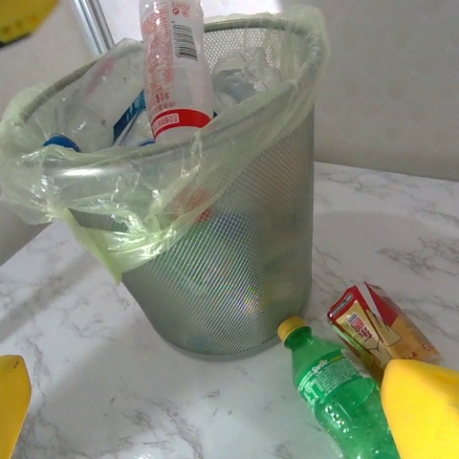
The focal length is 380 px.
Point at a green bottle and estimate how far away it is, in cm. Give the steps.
Pixel: (333, 387)
Edge pixels: (314, 413), (370, 377)
Apparent size = sqrt((370 - 314)^2 + (413 - 377)^2) = 67 px
Physical size: about 5.7 cm
Distance from the camera = focal length * physical size / apparent size = 380 * 5.7 / 67 = 32.3 cm
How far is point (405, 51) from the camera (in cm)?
48.4
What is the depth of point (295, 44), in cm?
32.2
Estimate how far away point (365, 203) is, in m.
0.549
